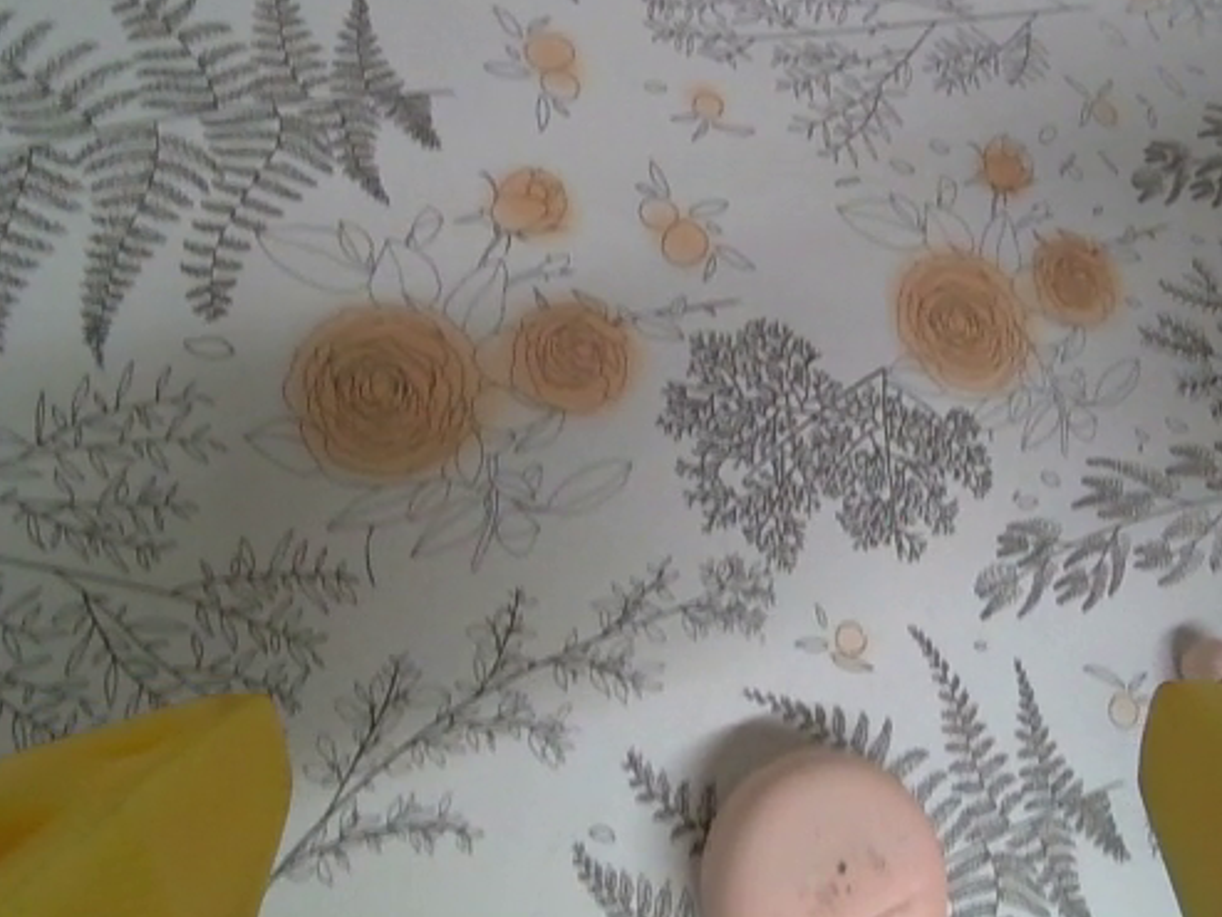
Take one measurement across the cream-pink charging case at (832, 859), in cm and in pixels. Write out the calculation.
Physical size ≈ 4.8 cm
Endpoints: (702, 859), (943, 859)
Size in the image = 943 − 702 = 241 px
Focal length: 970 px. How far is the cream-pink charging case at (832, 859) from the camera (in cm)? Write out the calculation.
Depth = focal length × physical size ÷ size in the image = 970 × 4.8 ÷ 241 = 19.3 cm
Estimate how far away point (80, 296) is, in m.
0.20
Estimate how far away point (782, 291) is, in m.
0.24
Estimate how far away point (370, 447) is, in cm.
20.2
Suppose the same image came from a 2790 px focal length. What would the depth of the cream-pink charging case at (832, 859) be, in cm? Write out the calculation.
Depth = focal length × physical size ÷ size in the image = 2790 × 4.8 ÷ 241 = 55.6 cm
